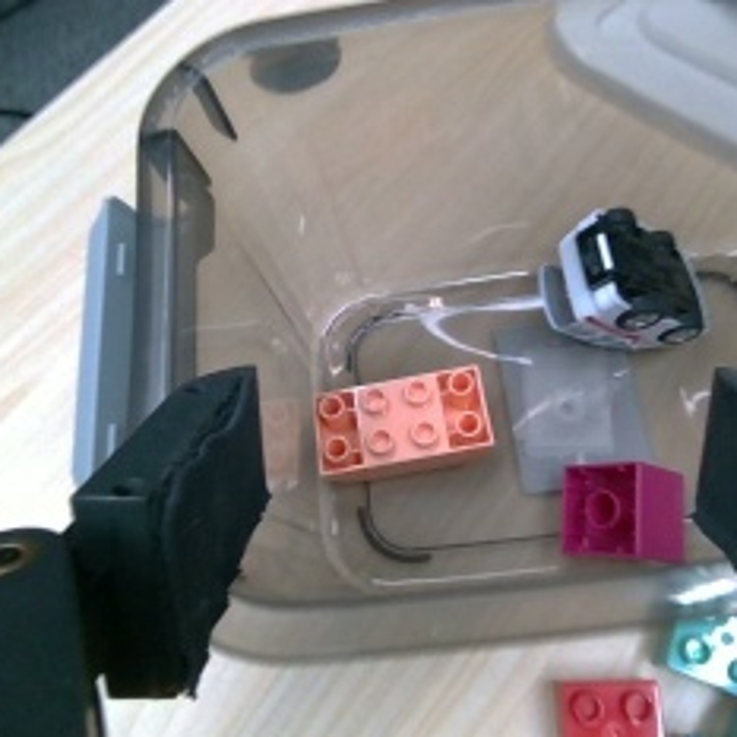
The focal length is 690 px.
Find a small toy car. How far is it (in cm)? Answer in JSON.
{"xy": [627, 283], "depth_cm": 23.3}
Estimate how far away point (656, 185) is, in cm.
31.3
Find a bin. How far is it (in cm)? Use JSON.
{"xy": [156, 238], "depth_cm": 16.7}
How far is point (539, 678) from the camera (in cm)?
24.1
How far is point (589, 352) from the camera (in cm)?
27.9
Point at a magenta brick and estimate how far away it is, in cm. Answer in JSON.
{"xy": [621, 514], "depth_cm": 23.3}
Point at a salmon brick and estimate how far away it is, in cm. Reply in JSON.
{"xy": [406, 422], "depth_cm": 25.2}
